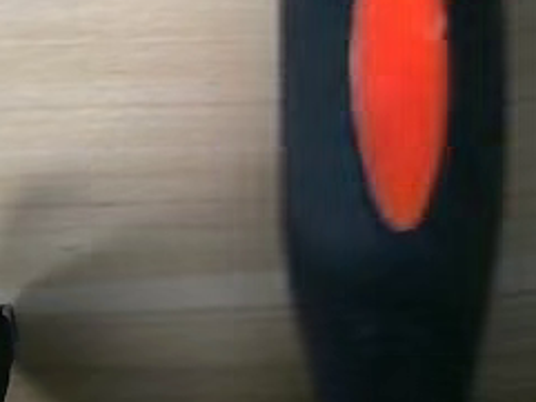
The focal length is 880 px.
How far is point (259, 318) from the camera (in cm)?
10.4
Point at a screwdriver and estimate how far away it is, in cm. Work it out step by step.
Position in the image: (394, 25)
Edges: (292, 283), (487, 284)
Apparent size = √((487 - 292)² + (284 - 283)²) = 195 px
True size ≈ 2.0 cm
Depth = focal length × true size / apparent size = 880 × 2.0 / 195 = 9.0 cm
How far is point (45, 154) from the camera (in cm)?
10.7
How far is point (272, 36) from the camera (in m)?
0.106
